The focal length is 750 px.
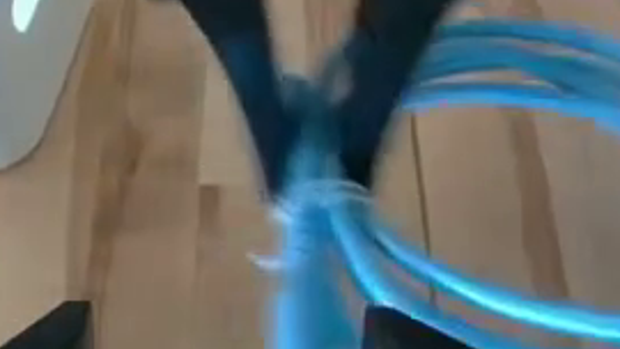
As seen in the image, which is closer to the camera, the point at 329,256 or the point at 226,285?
the point at 329,256

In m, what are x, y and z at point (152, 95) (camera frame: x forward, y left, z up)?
(0.333, 0.072, 0.036)

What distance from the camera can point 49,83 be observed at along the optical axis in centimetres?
31.5

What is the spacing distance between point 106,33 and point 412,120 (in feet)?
0.495

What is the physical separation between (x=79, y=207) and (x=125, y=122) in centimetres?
4.6

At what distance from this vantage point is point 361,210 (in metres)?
0.201

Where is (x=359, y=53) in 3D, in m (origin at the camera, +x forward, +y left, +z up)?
(0.197, -0.011, 0.031)

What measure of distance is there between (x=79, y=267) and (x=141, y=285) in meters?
0.028

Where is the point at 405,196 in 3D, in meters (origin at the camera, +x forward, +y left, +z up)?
(0.302, -0.035, -0.009)

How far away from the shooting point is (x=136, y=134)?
0.322 m

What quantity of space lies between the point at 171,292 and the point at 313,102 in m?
0.109

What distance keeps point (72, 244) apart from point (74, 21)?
11.0cm

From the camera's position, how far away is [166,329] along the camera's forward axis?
274mm

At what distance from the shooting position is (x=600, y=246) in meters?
0.288

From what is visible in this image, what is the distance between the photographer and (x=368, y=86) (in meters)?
0.197

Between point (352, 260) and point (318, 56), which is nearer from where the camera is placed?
point (352, 260)

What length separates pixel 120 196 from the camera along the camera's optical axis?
30.6 centimetres

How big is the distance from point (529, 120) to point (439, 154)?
0.124 feet

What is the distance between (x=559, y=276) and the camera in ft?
0.925

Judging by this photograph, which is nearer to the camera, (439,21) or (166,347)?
(439,21)

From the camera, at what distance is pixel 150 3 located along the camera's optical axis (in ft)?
1.193
